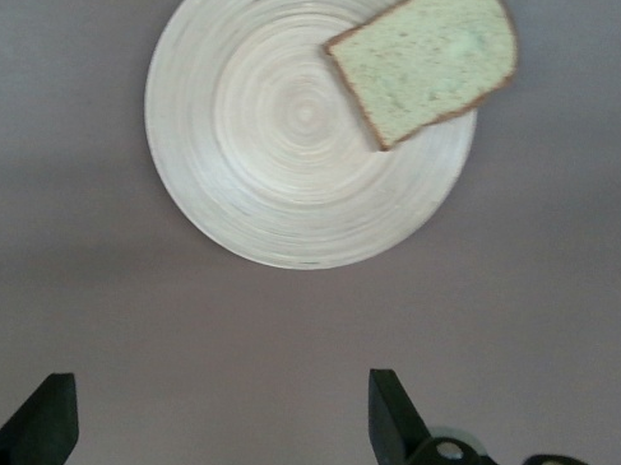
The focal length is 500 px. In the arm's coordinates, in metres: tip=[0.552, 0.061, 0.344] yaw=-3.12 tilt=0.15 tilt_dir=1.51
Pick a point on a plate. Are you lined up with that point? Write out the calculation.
Plate: pixel (268, 157)
Spot straight below the gripper: (250, 175)
Offset right in the picture ≈ 0.018 m
Offset up in the picture ≈ 0.017 m
Picture right, in the arm's axes = (cos(yaw), sin(yaw)) = (cos(-3.12), sin(-3.12)) = (-1.000, -0.022)
Picture up, in the arm's axes = (-sin(yaw), cos(yaw)) = (0.022, -1.000)
Move = offset right × picture right + offset up × picture up = 0.018 × (-1.000, -0.022) + 0.017 × (0.022, -1.000) = (-0.018, -0.017) m
New position = tip + move = (0.552, 0.061) + (-0.018, -0.017) = (0.534, 0.044) m
Distance to move = √((-0.018)² + (-0.017)²) = 0.025 m
Lined up (within 0.02 m)? 0.025 ≥ 0.02, so no
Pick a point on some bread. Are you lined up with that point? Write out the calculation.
Bread: pixel (429, 57)
Spot straight below the gripper: (250, 175)
Offset right in the picture ≈ 0.159 m
Offset up in the picture ≈ 0.109 m
Picture right, in the arm's axes = (cos(yaw), sin(yaw)) = (cos(-3.12), sin(-3.12)) = (-1.000, -0.022)
Picture up, in the arm's axes = (-sin(yaw), cos(yaw)) = (0.022, -1.000)
Move = offset right × picture right + offset up × picture up = 0.159 × (-1.000, -0.022) + 0.109 × (0.022, -1.000) = (-0.157, -0.112) m
New position = tip + move = (0.552, 0.061) + (-0.157, -0.112) = (0.395, -0.051) m
Distance to move = √((-0.157)² + (-0.112)²) = 0.193 m
Lined up (within 0.02 m)? 0.193 ≥ 0.02, so no
